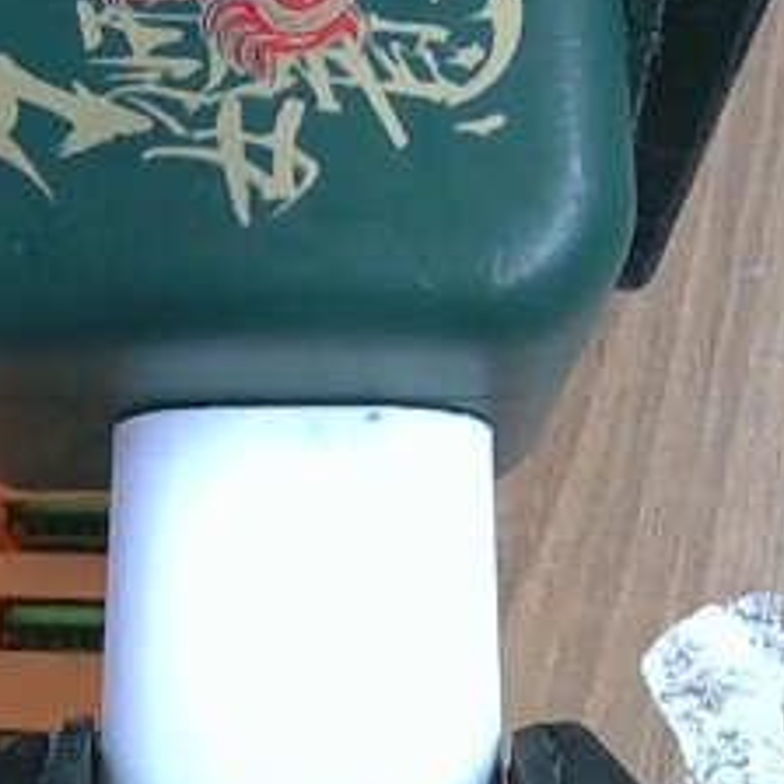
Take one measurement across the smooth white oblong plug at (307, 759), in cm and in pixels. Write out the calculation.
Physical size ≈ 2.5 cm
Opposite edges: (103, 759), (498, 759)
Size in the image = 498 - 103 = 395 px
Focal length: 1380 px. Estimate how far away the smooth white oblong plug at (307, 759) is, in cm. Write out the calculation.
Distance = focal length · physical size / size in the image = 1380 · 2.5 / 395 = 8.7 cm
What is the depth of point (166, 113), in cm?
7.8
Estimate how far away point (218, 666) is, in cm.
8.6
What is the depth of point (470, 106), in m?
0.077
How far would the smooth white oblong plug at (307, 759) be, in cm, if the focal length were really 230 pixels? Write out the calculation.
Distance = focal length · physical size / size in the image = 230 · 2.5 / 395 = 1.5 cm
